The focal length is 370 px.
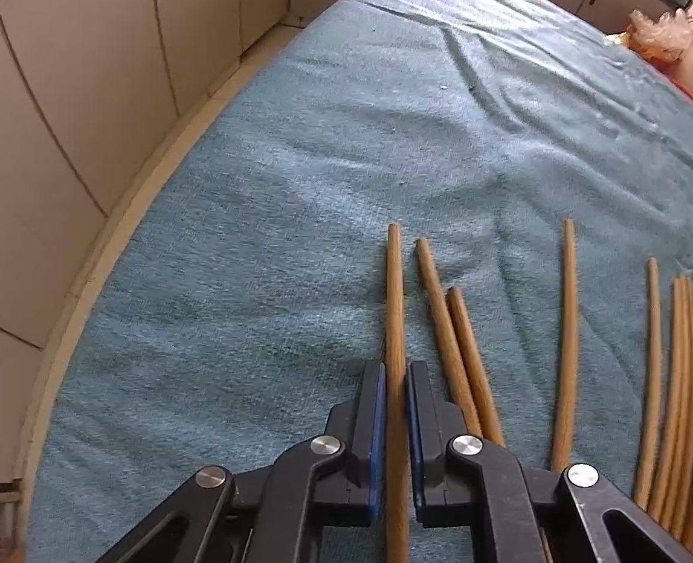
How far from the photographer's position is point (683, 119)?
0.269m

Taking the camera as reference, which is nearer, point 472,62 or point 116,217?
point 472,62

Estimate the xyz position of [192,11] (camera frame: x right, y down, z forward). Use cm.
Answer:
(-46.4, -74.1, 77.4)

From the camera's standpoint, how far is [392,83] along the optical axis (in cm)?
19.1

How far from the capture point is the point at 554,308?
147mm

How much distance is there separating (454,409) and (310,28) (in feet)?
0.784

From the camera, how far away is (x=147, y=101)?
0.825m

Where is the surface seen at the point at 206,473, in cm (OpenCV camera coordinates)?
(-3.1, 4.1, 6.9)

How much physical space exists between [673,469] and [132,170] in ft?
3.878

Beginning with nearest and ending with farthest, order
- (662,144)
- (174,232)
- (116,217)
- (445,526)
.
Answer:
(445,526)
(174,232)
(662,144)
(116,217)

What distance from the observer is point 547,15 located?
29.4cm

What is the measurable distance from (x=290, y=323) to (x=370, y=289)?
0.033 m

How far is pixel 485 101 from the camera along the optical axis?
198mm

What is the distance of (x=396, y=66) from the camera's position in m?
0.199

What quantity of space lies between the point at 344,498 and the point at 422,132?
6.65 inches

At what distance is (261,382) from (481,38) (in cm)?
28.1

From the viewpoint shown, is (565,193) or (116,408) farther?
(565,193)

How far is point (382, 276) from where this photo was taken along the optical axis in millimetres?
144

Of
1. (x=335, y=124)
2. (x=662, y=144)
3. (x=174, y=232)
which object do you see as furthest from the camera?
(x=662, y=144)

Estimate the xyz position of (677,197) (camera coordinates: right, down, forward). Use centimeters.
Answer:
(26.0, -6.8, 20.2)

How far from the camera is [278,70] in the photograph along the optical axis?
7.22 inches

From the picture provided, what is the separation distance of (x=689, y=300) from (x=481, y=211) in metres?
0.160

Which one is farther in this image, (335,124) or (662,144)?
(662,144)
